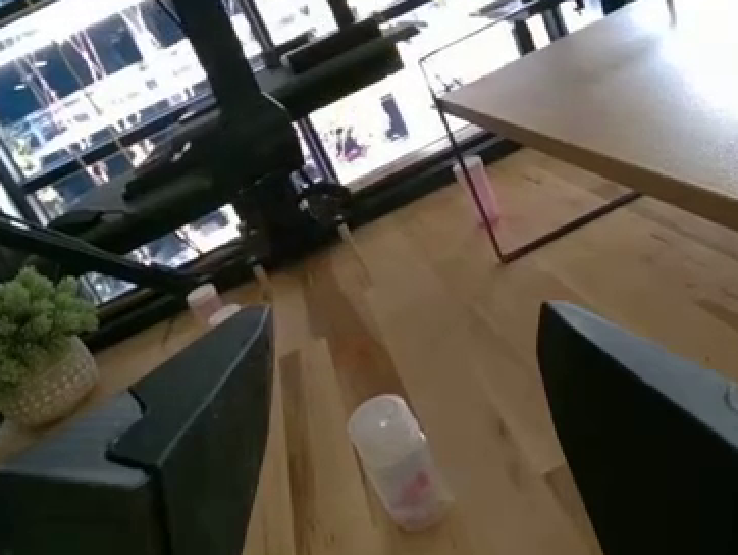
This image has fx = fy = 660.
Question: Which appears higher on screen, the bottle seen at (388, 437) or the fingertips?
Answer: In the picture, the fingertips appear higher than the bottle seen at (388, 437).

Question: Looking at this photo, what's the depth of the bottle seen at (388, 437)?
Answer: In camera coordinates, the bottle seen at (388, 437) has a depth of 12.5 inches.

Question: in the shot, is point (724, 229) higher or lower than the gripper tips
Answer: In the shot, point (724, 229) appears higher than the gripper tips.

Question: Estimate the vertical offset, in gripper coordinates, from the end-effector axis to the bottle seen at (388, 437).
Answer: The gripper's vertical error to the bottle seen at (388, 437), expressed in its own frame, is 6.1 inches down.

